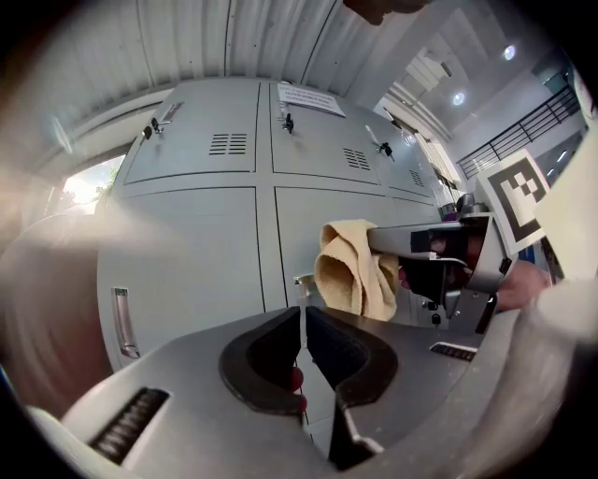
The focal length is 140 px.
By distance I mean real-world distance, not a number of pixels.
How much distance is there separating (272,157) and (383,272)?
0.841ft

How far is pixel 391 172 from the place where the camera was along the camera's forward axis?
341 millimetres

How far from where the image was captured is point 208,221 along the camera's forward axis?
176mm

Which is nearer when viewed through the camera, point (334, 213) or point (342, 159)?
point (334, 213)

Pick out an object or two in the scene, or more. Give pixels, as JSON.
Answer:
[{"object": "cloth", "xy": [351, 266]}]

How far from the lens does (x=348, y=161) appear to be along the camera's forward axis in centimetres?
29.0

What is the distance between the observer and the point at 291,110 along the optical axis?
29.1 centimetres

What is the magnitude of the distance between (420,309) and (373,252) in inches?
10.24

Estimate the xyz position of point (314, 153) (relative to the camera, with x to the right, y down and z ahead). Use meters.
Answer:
(0.030, -0.177, 0.266)

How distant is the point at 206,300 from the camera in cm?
15.2

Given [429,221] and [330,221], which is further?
[429,221]

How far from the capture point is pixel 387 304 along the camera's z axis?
0.486 ft

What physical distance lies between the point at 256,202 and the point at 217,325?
0.584ft

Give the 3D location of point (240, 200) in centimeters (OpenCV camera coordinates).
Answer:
(-8.9, -5.8, 19.7)

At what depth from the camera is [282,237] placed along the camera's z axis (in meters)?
0.202

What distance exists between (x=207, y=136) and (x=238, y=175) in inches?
4.90

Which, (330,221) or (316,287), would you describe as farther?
(330,221)

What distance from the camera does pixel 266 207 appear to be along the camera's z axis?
0.677 feet
